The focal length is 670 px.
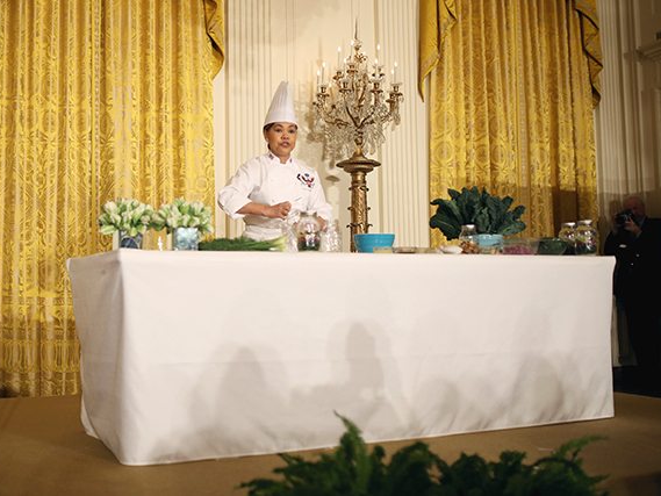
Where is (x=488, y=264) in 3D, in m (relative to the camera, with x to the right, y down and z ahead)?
(0.53, 0.05, 2.25)

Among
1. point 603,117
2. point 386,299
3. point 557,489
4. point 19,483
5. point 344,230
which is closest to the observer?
point 557,489

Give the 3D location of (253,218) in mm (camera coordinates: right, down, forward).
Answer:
(-391, -148, 3421)

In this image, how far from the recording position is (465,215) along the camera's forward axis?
2.59 metres

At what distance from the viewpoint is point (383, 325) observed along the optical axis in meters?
2.09

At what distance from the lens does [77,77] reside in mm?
3936

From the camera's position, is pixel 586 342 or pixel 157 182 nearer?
pixel 586 342

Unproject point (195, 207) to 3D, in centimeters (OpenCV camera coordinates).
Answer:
(-43, -13, 214)

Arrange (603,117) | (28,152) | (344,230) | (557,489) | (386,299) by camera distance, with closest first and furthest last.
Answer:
1. (557,489)
2. (386,299)
3. (28,152)
4. (344,230)
5. (603,117)

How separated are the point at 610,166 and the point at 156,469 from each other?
15.6ft

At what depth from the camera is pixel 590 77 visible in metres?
5.28

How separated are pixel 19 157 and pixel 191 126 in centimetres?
99

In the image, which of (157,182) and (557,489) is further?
(157,182)

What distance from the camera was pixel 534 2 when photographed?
200 inches

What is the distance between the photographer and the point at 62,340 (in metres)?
3.82

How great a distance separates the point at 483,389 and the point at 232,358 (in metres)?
0.87

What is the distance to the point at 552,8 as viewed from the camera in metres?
5.17

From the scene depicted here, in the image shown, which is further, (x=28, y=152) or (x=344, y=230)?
(x=344, y=230)

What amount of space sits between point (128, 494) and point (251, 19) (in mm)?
3444

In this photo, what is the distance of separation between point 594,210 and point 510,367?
131 inches

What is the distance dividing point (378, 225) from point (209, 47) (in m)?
1.61

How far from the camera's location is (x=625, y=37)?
5.42m

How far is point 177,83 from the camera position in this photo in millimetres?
4140
